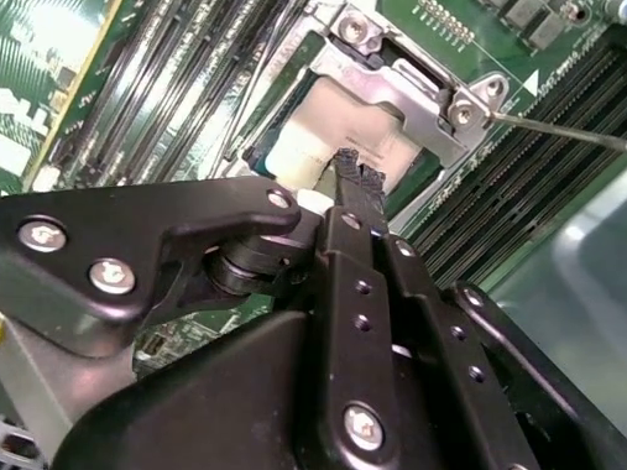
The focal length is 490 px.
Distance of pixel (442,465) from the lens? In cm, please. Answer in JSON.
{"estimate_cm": 7.3}
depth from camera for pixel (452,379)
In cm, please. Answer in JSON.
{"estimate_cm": 8.1}
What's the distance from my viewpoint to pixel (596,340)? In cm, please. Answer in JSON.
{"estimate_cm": 16.1}
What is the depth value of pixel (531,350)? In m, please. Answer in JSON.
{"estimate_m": 0.109}
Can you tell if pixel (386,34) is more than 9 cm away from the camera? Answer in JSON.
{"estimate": true}
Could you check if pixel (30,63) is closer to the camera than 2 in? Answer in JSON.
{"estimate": false}
